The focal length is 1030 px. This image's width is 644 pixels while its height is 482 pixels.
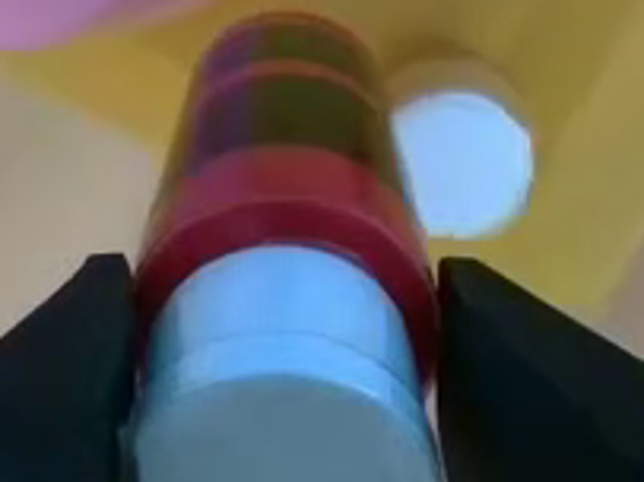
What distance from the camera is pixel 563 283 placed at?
0.30 m

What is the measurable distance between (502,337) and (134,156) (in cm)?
22.1

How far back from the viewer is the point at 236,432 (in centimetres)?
8.4

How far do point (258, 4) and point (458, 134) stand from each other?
0.11 metres

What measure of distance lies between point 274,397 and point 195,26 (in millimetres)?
212

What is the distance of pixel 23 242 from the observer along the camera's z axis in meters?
0.30

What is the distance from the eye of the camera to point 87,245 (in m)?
0.30

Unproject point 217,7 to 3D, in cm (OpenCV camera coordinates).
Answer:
(-2.9, -6.5, 27.9)

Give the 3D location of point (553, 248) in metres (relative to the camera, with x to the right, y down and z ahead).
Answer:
(0.062, 0.001, 0.294)

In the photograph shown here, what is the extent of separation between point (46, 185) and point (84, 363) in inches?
9.13

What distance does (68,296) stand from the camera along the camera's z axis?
3.65 inches

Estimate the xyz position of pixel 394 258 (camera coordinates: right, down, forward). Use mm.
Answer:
(7, 1, 101)

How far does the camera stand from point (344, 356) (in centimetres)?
8.5

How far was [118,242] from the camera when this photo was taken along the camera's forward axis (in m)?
0.30

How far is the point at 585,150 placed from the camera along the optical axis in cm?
28.7

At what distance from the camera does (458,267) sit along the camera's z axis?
10.5cm
